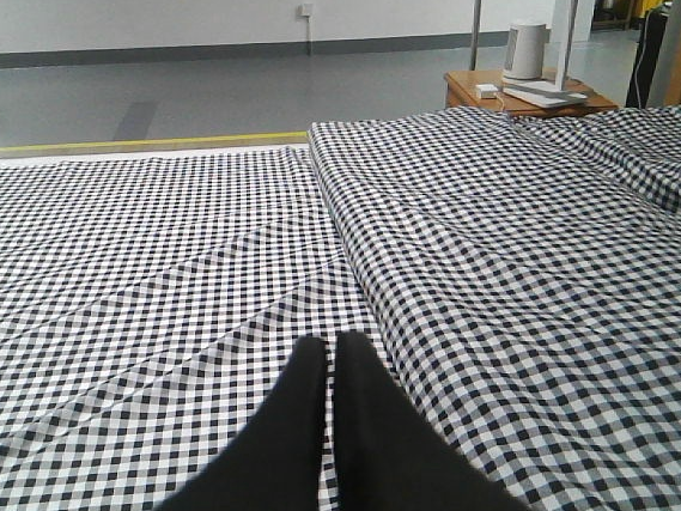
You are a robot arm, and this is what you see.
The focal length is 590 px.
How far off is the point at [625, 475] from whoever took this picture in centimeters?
52.8cm
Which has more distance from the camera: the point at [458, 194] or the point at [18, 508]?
the point at [458, 194]
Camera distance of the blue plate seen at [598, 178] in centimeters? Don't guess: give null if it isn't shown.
null
